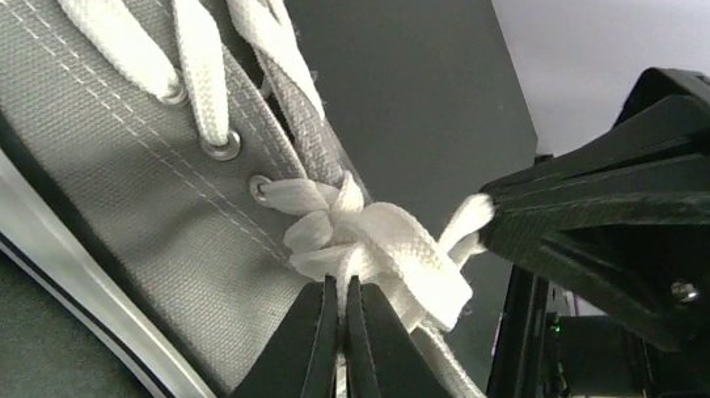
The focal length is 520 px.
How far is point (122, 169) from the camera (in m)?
0.11
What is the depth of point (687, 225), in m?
0.15
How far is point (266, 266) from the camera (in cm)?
12.6
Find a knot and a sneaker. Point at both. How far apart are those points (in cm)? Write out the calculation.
Knot: at (345, 238), depth ≈ 11.1 cm
Sneaker: at (121, 118), depth ≈ 10.8 cm
Gap across the image ≈ 5.4 cm
Depth gap = 11.1 - 10.8 = 0.3 cm
Total distance = √(gap across the image² + depth gap²) = √(5.4² + 0.3²) = 5.4 cm
